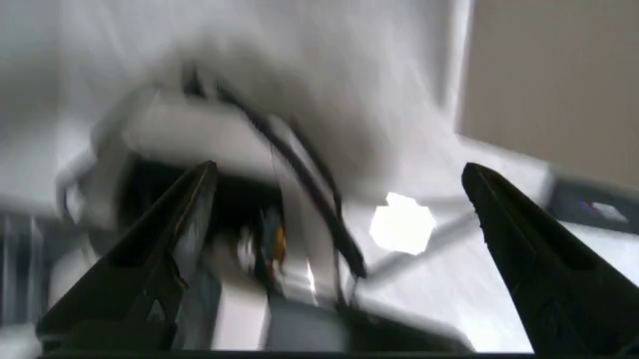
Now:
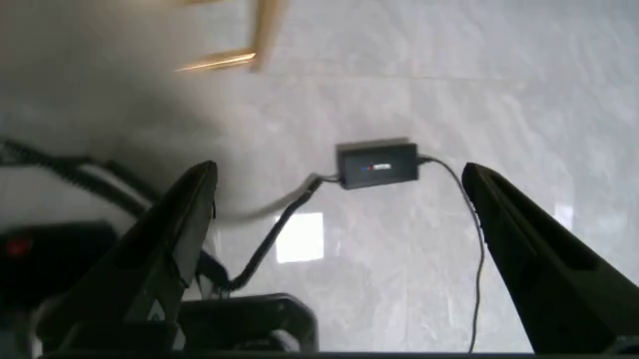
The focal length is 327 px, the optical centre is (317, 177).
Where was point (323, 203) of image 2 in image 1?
hidden
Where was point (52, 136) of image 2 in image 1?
[280, 87]
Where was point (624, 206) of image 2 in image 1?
out of view
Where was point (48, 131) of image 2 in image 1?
[278, 82]
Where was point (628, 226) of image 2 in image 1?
out of view
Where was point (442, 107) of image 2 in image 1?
out of view
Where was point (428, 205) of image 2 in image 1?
out of view
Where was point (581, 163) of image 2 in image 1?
out of view
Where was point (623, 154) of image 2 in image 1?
out of view
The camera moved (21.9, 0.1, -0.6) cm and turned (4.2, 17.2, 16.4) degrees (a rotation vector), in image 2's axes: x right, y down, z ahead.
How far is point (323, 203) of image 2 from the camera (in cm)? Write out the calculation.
In image 1: hidden, so can't triangulate
Estimated depth ≈ 81.7 cm
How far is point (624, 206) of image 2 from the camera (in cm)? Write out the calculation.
In image 1: out of view, so can't triangulate
Estimated depth ≈ 106.4 cm
